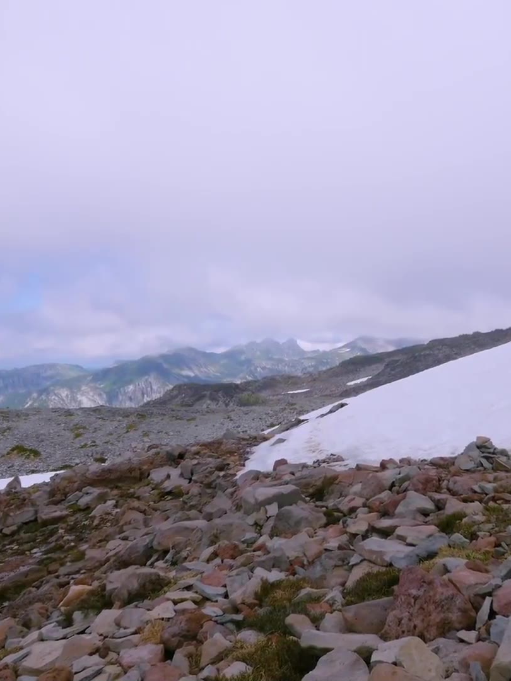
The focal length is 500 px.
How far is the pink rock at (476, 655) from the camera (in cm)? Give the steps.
Endpoints: (459, 653), (492, 661)
Actual span ≈ 28.8 cm
Span in pixels = sqrt((492 - 459)^2 + (661 - 653)^2) = 34 px
Depth = focal length * actual span / span in pixels = 500 * 28.8 / 34 = 423.5 cm
